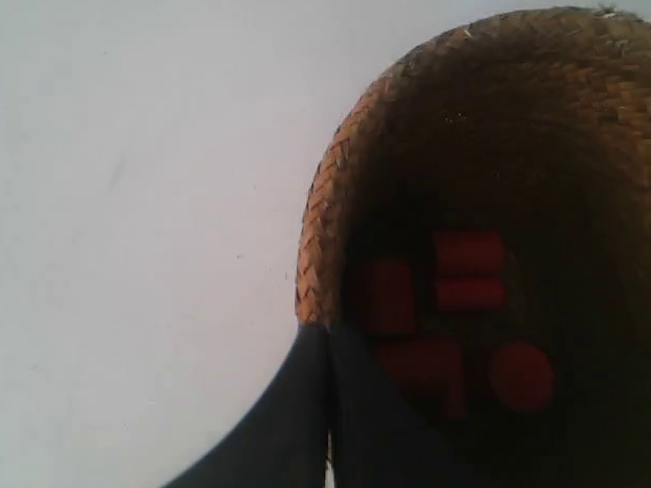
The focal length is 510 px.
The camera sees the point at x=103, y=401 at a depth of 37.2 centimetres.
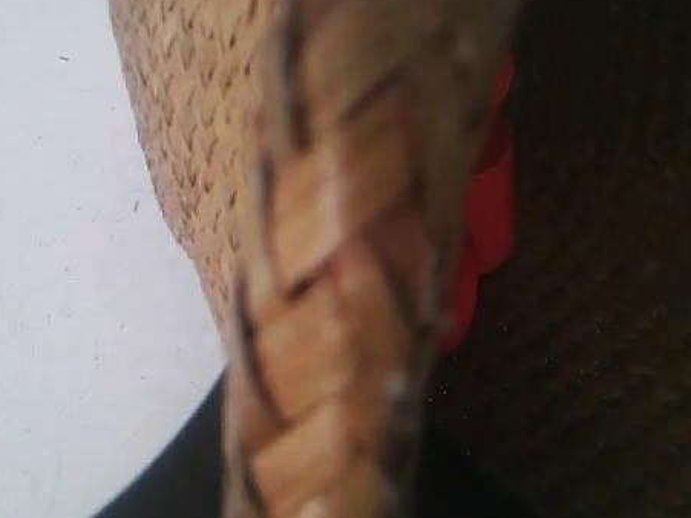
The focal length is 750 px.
The camera sees the point at x=141, y=264 at a depth of 37.8 centimetres.
